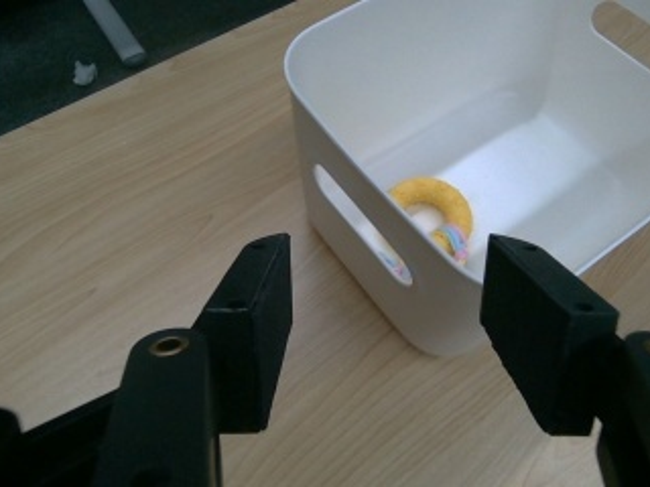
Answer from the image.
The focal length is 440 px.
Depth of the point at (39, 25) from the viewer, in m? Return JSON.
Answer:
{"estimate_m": 1.390}
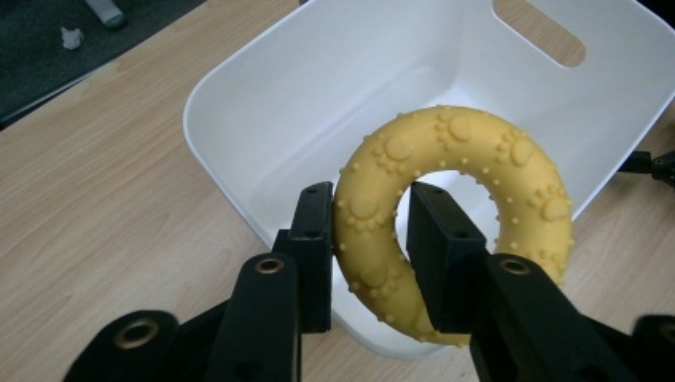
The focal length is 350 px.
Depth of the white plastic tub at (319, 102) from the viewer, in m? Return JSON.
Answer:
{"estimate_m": 0.294}
